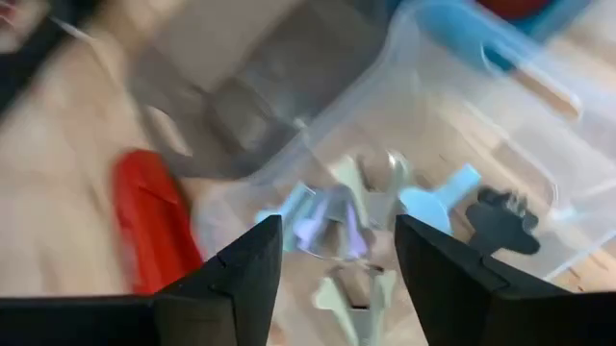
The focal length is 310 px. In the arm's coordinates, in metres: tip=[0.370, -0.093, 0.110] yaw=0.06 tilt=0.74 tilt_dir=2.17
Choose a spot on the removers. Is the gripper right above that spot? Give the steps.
Removers: pixel (356, 226)
Spot straight below the gripper: (404, 240)
Error right in the image ≈ -0.027 m
Error up in the image ≈ 0.010 m
Image right, in the arm's axes = (cos(yaw), sin(yaw)) = (cos(0.06), sin(0.06)) = (0.998, 0.060)
Image up, in the arm's axes = (-sin(yaw), cos(yaw)) = (-0.060, 0.998)
Move = error right · image right + error up · image up = -0.027 · (0.998, 0.060) + 0.010 · (-0.060, 0.998) = (-0.028, 0.008) m
Target = tip + move = (0.370, -0.093) + (-0.028, 0.008) = (0.342, -0.085) m
Length of the move = √((-0.028)² + 0.008²) = 0.029 m
Lined up (within 0.02 m)? 0.029 ≥ 0.02, so no
